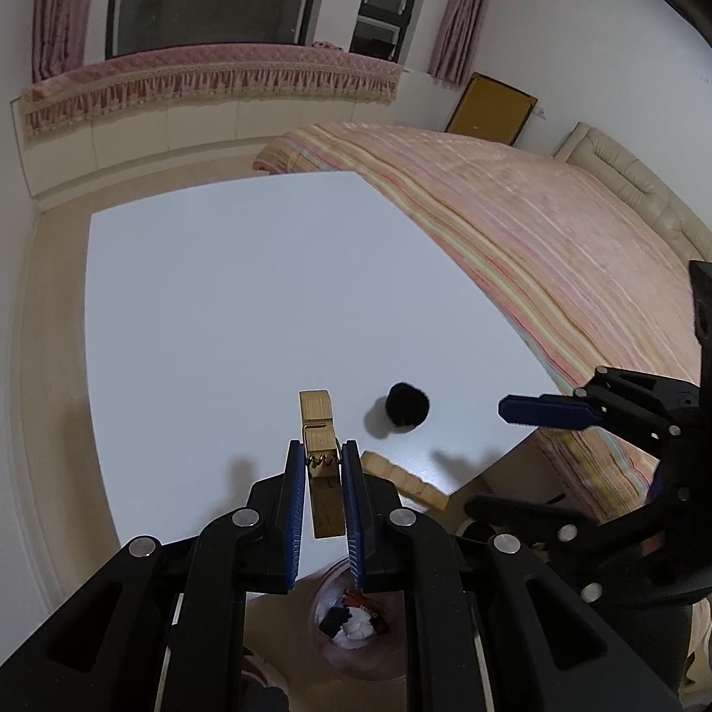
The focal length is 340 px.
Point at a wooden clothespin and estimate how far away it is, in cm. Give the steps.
Position in the image: (320, 438)
Opposite edges: (313, 390), (332, 537)
Span in pixels = sqrt((332 - 313)**2 + (537 - 390)**2) = 148 px
Real span ~ 5.8 cm
Depth = focal length * real span / span in pixels = 340 * 5.8 / 148 = 13.3 cm
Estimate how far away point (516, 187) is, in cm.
78.2
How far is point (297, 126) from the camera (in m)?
1.432
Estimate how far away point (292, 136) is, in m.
0.766
